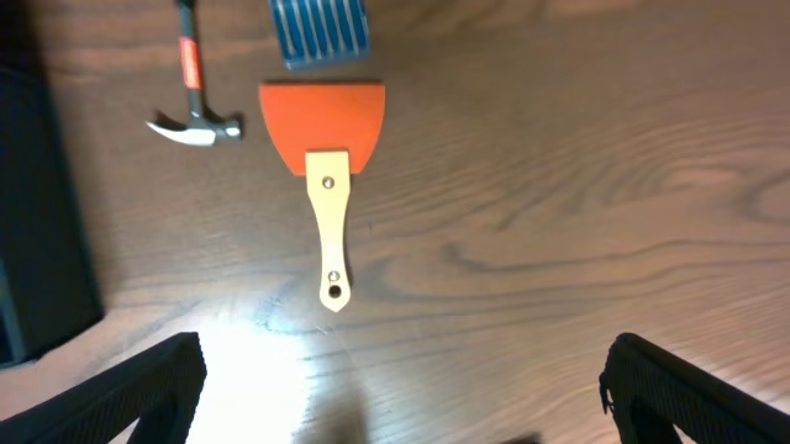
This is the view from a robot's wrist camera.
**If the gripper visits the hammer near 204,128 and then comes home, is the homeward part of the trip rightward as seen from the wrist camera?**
yes

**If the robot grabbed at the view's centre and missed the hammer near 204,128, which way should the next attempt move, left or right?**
left

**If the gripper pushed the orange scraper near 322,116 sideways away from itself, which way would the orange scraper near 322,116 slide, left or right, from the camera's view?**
left

